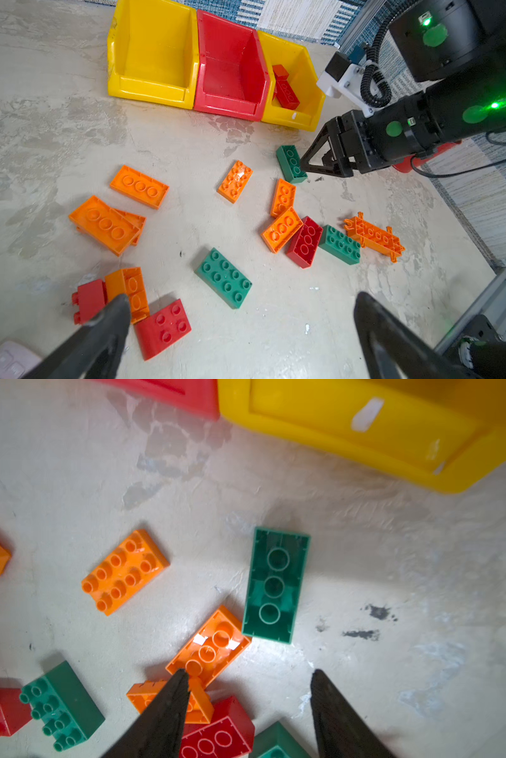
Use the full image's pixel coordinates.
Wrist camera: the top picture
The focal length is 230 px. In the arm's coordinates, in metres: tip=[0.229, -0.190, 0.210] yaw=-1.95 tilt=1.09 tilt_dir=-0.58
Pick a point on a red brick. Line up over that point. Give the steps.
Red brick: pixel (162, 324)
Spot straight below the gripper: (176, 322)
Gap right in the image ≈ -0.013 m
Gap up in the image ≈ -0.002 m
Image right, in the arm's axes = (cos(yaw), sin(yaw)) = (cos(-1.95), sin(-1.95)) = (-0.370, -0.929)
Image up, in the arm's axes = (-sin(yaw), cos(yaw)) = (0.929, -0.370)
Move = gap right * image right + gap up * image up = -0.013 * (-0.370, -0.929) + (-0.002) * (0.929, -0.370) = (0.003, 0.013) m
New position = tip + move = (0.229, -0.190) + (0.003, 0.013) = (0.232, -0.177) m
Distance to move = sqrt(0.003^2 + 0.013^2) = 0.013 m
Already lined up (within 0.02 m)? 0.013 < 0.02, so yes
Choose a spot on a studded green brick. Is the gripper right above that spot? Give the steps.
Studded green brick: pixel (224, 277)
Spot straight below the gripper: (176, 322)
Gap right in the image ≈ 0.050 m
Gap up in the image ≈ 0.042 m
Image right, in the arm's axes = (cos(yaw), sin(yaw)) = (cos(-1.95), sin(-1.95)) = (-0.370, -0.929)
Image up, in the arm's axes = (-sin(yaw), cos(yaw)) = (0.929, -0.370)
Move = gap right * image right + gap up * image up = 0.050 * (-0.370, -0.929) + 0.042 * (0.929, -0.370) = (0.021, -0.062) m
New position = tip + move = (0.229, -0.190) + (0.021, -0.062) = (0.250, -0.252) m
Distance to move = sqrt(0.021^2 + (-0.062)^2) = 0.065 m
Lined up (within 0.02 m)? 0.065 >= 0.02, so no
